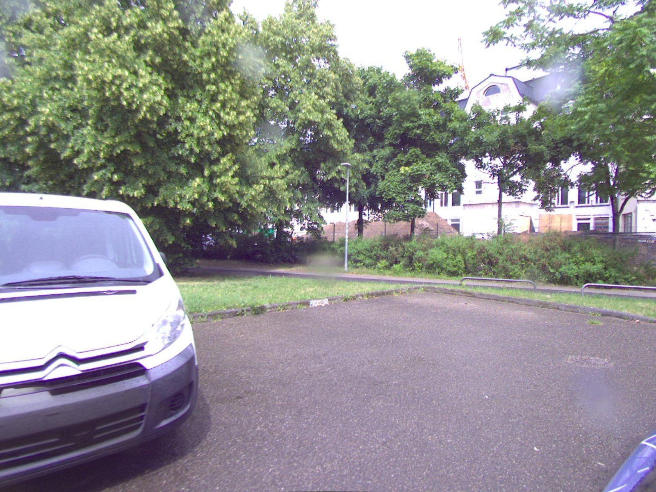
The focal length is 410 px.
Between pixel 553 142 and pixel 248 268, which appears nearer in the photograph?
pixel 553 142

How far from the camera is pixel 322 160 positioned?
22563 millimetres

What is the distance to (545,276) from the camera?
14.6m

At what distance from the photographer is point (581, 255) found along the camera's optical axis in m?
14.2

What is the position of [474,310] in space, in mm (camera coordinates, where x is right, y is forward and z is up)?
(2997, 8353, -1271)

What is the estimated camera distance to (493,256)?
15500mm

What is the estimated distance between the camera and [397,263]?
18603mm

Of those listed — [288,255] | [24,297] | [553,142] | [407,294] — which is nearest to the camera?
[24,297]

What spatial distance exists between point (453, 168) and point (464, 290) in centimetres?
791

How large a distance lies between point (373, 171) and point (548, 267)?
8631 millimetres

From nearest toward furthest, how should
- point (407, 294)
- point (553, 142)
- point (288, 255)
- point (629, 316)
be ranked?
point (629, 316) < point (407, 294) < point (553, 142) < point (288, 255)

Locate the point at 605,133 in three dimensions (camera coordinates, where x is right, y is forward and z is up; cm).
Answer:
(890, 1301, 349)

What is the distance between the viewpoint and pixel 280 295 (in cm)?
964

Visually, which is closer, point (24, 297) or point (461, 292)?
point (24, 297)

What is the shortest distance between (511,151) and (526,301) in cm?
964

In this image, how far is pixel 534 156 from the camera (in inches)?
642

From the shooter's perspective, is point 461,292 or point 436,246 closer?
point 461,292

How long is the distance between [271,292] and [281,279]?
345cm

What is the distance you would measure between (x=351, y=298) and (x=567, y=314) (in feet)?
14.8

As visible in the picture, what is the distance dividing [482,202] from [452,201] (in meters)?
7.57

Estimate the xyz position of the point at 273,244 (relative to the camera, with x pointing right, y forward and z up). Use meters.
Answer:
(-2.84, 21.22, 0.10)

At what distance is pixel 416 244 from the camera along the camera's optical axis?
678 inches

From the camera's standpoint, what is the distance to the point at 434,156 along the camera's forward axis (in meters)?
18.1
